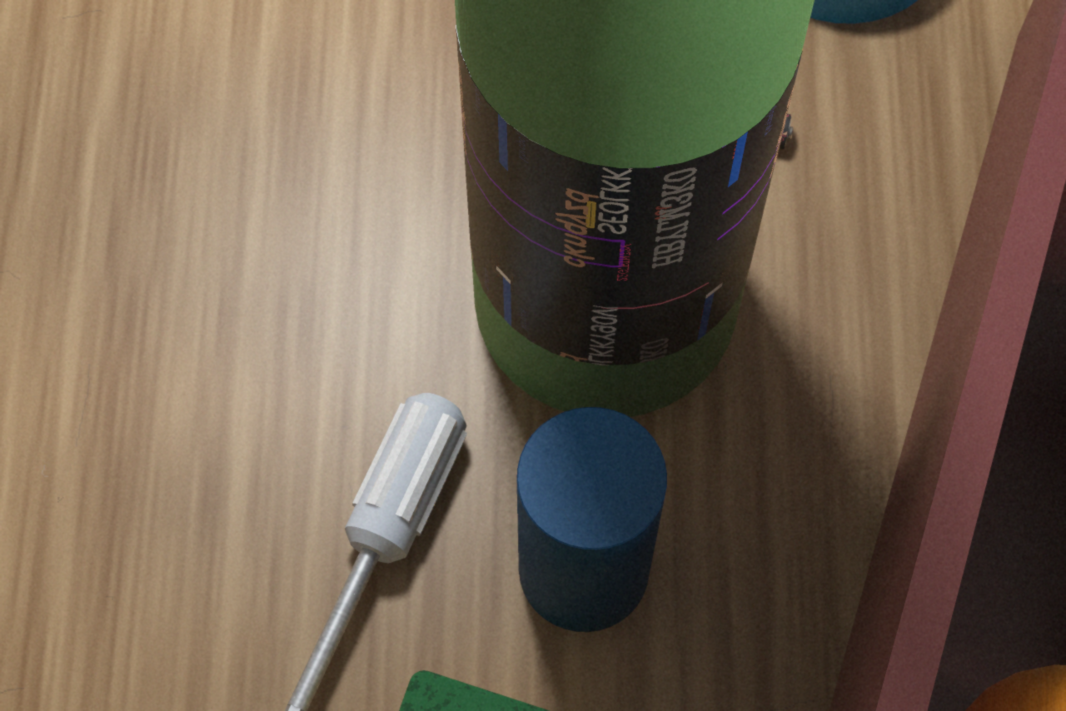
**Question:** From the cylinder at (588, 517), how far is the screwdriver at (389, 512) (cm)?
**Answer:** Looks like 8.0 cm.

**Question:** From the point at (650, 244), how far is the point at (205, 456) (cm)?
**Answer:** Looks like 16.3 cm.

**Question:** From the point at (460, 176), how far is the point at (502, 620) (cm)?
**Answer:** Looks like 13.5 cm.

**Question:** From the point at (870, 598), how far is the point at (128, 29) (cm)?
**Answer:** Looks like 28.2 cm.

